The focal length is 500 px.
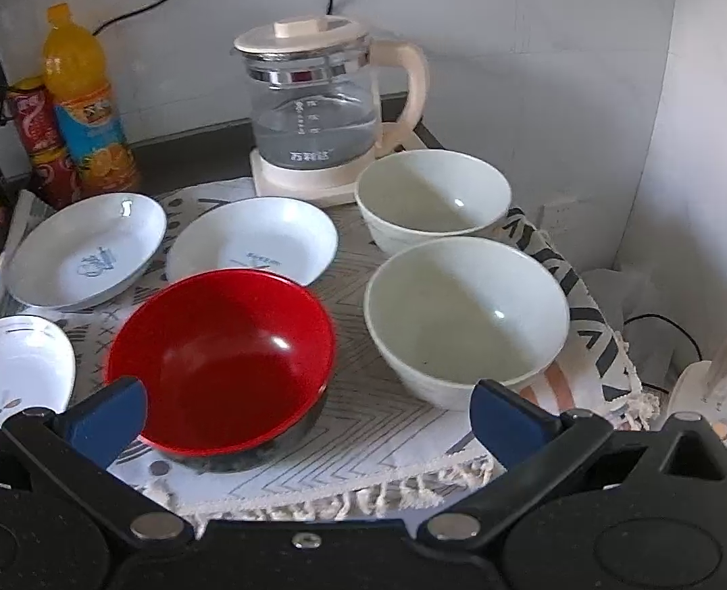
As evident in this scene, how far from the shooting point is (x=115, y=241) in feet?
1.819

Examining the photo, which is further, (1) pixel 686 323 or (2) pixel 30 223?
(1) pixel 686 323

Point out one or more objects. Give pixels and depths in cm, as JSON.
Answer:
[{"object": "patterned fringed cloth", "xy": [381, 423], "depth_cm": 38.1}, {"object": "glossy red bowl", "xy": [226, 356], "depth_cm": 39.9}]

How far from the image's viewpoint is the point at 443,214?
54.6 centimetres

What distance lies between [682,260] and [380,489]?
916 mm

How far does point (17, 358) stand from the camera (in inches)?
16.31

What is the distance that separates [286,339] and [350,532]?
340mm

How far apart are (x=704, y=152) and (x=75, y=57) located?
1.059m

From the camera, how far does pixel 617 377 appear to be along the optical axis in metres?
0.398

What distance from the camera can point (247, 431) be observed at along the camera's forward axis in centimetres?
35.0

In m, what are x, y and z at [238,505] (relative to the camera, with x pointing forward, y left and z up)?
(0.339, 0.088, -0.157)

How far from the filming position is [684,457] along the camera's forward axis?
0.078 metres

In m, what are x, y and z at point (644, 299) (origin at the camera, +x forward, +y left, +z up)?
(1.027, -0.647, -0.020)

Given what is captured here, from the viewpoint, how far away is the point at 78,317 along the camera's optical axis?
46.8 centimetres

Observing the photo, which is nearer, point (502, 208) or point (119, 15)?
point (502, 208)

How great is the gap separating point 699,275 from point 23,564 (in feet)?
3.725

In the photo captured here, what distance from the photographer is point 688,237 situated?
898 mm

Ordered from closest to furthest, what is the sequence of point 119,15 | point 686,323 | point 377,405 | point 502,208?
point 377,405, point 502,208, point 119,15, point 686,323
